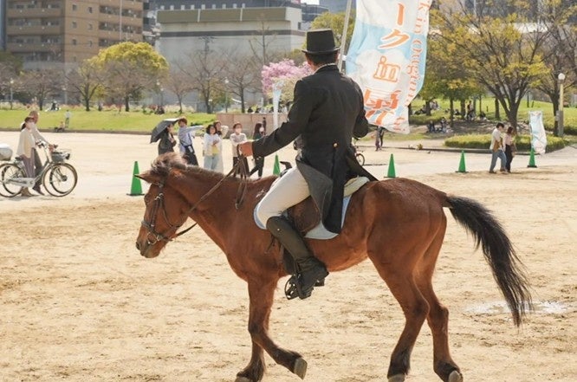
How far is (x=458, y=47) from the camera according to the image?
164 feet

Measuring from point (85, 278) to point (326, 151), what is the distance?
5383 millimetres

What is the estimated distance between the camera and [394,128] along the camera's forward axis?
61.9 feet

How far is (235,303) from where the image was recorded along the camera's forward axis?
9.27 meters

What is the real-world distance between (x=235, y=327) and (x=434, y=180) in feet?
59.2

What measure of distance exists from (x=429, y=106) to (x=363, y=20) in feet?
170

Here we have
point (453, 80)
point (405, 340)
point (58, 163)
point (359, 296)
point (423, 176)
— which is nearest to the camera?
point (405, 340)

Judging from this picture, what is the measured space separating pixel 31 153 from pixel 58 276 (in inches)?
400

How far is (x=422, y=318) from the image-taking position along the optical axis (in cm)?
605

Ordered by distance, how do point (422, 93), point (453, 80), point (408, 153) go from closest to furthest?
point (408, 153)
point (453, 80)
point (422, 93)

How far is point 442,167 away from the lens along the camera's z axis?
31219 millimetres

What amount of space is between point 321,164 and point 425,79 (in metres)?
57.2

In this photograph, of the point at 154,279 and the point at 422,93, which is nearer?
the point at 154,279

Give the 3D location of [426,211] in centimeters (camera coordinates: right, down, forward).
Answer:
(97, 15, 620)

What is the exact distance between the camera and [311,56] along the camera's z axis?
6512mm

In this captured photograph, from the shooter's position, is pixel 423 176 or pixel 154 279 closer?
pixel 154 279

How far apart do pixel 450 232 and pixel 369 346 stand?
7.84 meters

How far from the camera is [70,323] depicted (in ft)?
27.5

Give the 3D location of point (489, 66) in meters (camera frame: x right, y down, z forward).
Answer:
(10.93, -6.80, 48.06)

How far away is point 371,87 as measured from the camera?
18.8 metres

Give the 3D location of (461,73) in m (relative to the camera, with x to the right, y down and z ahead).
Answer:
(10.56, -7.20, 53.88)

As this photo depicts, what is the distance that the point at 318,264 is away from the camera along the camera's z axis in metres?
6.41

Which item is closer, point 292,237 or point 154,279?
point 292,237
